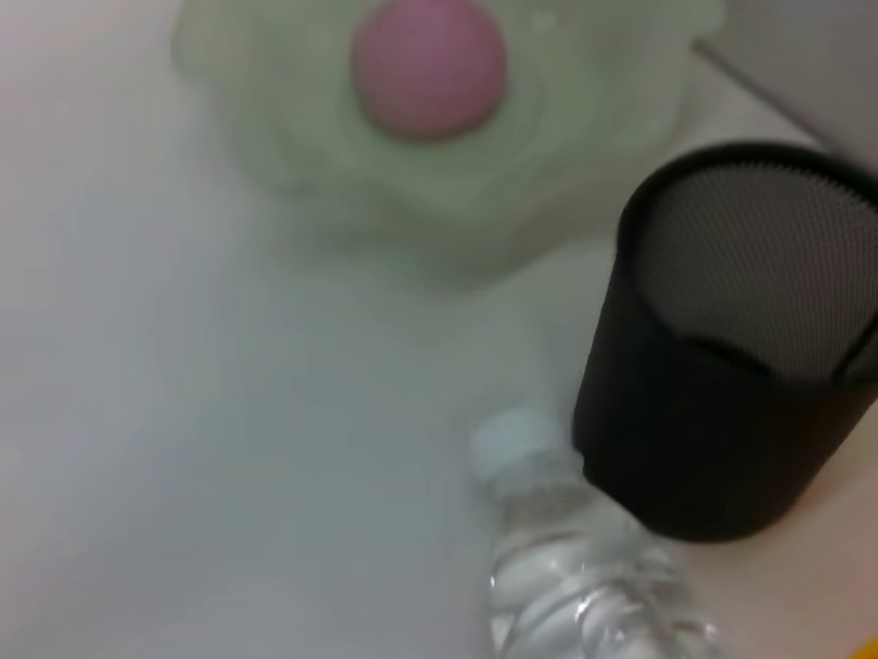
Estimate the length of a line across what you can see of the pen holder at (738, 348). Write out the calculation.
True size: about 12.6 cm
Opposite edges: (693, 541), (787, 146)
Size in the image = sqrt((787 - 693)^2 + (541 - 146)^2) = 406 px
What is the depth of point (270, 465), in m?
0.338
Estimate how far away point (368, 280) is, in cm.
38.1
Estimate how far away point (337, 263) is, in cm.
38.6
